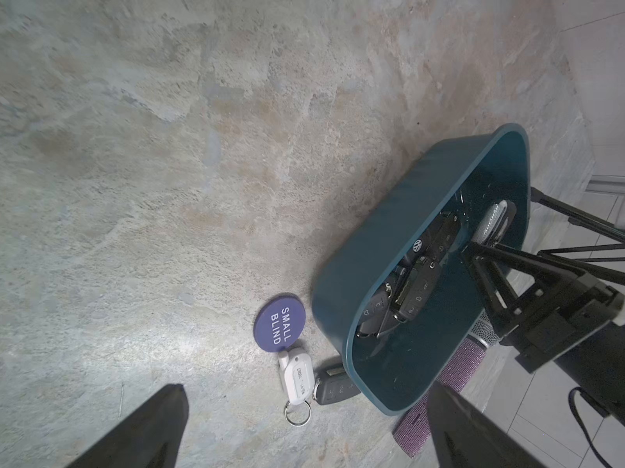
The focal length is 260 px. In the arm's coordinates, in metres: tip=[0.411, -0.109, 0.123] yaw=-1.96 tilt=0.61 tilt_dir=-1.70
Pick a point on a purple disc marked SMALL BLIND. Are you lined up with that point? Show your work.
Purple disc marked SMALL BLIND: pixel (279, 326)
Going straight down, the gripper lands at: (220, 279)
Gap right in the picture ~ 0.043 m
Gap up in the picture ~ -0.049 m
Picture right, in the arm's axes = (cos(yaw), sin(yaw)) = (cos(-1.96), sin(-1.96)) = (-0.379, -0.925)
Picture up, in the arm's axes = (-sin(yaw), cos(yaw)) = (0.925, -0.379)
Move = gap right * picture right + gap up * picture up = 0.043 * (-0.379, -0.925) + (-0.049) * (0.925, -0.379) = (-0.062, -0.021) m
Goal = tip + move = (0.411, -0.109) + (-0.062, -0.021) = (0.349, -0.130) m
Distance to move = sqrt((-0.062)**2 + (-0.021)**2) = 0.065 m
Lined up (within 0.02 m)? 0.065 >= 0.02, so no
